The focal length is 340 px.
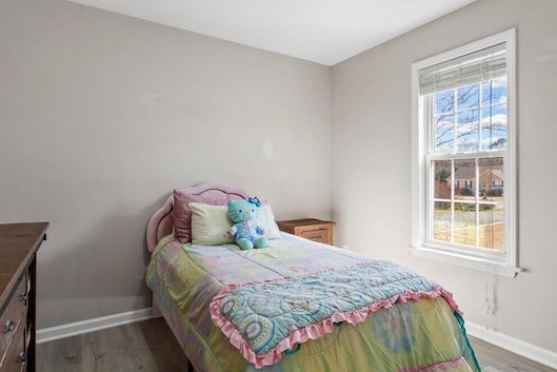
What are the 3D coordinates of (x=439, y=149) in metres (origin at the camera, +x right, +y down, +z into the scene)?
(1.43, -0.33, 2.97)

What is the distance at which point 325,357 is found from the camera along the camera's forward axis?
128cm

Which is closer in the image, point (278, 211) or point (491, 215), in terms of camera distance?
point (491, 215)

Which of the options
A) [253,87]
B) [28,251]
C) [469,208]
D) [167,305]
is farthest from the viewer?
[253,87]

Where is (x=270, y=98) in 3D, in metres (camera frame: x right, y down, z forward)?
(-0.09, -0.94, 3.64)

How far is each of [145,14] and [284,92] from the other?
1.53m

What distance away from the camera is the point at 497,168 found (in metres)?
2.52

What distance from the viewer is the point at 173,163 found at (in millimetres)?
3089

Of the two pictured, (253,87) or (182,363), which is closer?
(182,363)

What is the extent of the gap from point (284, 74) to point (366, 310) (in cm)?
291

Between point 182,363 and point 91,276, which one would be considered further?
point 91,276

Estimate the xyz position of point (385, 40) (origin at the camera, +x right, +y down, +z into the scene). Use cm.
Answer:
(106, -143, 329)

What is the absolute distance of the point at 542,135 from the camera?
2.21 metres

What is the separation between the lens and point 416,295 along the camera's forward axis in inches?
62.7

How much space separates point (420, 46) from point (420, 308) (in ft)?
7.81

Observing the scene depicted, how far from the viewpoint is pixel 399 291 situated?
5.21ft

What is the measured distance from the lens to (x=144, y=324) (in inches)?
113

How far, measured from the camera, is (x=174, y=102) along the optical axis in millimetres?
3077

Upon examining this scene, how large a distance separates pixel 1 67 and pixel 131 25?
0.98 metres

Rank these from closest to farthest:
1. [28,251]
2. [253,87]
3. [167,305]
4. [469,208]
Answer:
[28,251], [167,305], [469,208], [253,87]

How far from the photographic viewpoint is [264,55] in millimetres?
3592

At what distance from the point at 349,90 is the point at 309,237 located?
172cm

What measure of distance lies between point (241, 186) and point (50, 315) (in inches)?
73.0
